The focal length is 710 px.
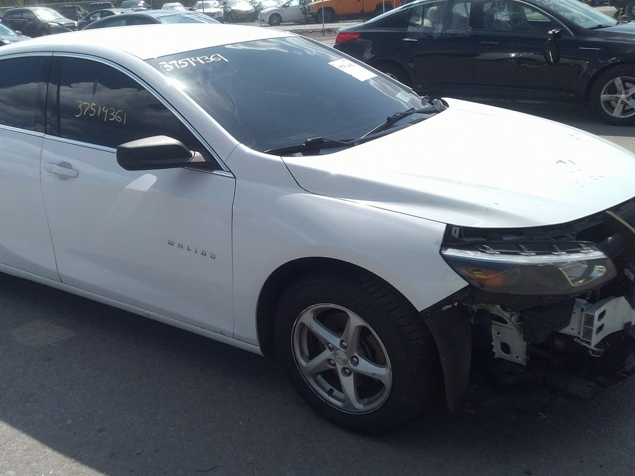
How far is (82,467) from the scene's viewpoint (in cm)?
304

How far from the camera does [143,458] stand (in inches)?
121

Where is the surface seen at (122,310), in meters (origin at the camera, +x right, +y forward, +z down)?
(-1.27, 4.52, 0.47)

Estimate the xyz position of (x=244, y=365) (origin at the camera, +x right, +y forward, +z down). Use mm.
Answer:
(-400, 3874, 701)

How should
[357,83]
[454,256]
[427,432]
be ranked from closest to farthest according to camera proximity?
[454,256] → [427,432] → [357,83]

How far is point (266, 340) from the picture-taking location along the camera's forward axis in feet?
11.1

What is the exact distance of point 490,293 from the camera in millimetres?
2685

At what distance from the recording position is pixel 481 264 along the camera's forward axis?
8.84 feet

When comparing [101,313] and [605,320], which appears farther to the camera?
[101,313]

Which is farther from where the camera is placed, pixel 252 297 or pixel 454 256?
pixel 252 297

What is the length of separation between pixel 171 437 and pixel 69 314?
1675 millimetres

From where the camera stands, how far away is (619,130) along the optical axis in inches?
355

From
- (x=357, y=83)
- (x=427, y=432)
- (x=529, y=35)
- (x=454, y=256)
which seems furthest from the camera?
(x=529, y=35)

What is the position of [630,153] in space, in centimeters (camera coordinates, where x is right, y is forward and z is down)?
(161, 382, -43)

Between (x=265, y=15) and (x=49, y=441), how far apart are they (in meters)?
35.8

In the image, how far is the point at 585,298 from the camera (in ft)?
9.44

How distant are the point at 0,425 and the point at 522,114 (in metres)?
3.34

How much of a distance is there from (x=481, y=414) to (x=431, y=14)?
8.43 metres

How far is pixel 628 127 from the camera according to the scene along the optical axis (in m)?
9.15

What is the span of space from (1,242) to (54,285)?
0.49 meters

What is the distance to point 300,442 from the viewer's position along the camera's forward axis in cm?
317

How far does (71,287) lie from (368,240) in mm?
2043
